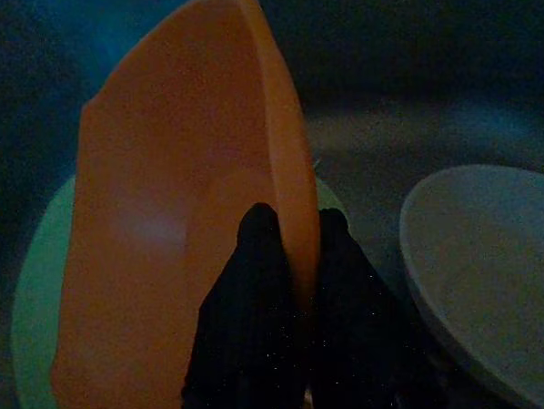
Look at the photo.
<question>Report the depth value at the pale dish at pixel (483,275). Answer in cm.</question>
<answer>That's 20.8 centimetres.</answer>
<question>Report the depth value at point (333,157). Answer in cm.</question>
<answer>I'd estimate 28.8 centimetres.</answer>
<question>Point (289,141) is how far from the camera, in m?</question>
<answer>Estimated at 0.080 metres.</answer>
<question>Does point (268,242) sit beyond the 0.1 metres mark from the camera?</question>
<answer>Nope.</answer>
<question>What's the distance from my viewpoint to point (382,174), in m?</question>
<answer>It's roughly 0.273 metres from the lens.</answer>
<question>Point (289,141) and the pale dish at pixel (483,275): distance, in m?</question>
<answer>approx 0.181 metres</answer>
